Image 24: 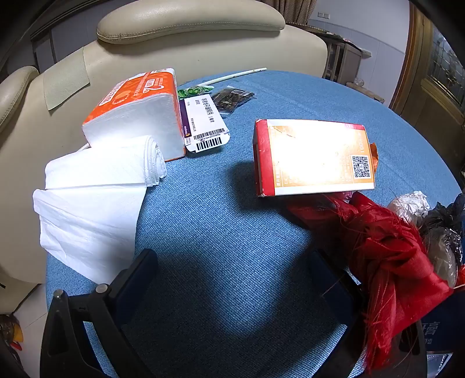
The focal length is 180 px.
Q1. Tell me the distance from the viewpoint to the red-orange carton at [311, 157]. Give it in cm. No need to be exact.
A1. 9 cm

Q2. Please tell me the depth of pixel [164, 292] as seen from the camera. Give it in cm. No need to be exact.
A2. 10 cm

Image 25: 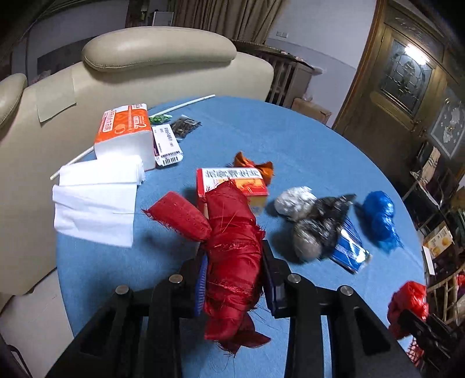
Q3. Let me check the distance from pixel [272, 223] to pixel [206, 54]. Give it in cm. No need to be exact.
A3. 53 cm

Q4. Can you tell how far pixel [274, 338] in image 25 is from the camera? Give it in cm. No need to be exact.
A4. 14 cm

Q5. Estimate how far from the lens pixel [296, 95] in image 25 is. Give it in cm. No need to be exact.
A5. 185 cm

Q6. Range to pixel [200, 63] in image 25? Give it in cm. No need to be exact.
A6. 45 cm

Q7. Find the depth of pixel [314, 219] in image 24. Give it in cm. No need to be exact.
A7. 11 cm

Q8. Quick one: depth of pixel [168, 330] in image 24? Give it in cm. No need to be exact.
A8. 8 cm

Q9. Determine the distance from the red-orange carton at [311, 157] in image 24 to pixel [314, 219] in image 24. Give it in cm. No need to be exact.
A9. 4 cm

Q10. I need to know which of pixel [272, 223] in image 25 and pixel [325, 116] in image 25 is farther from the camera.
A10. pixel [325, 116] in image 25

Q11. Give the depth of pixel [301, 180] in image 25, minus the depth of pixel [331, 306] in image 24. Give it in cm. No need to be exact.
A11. 24 cm

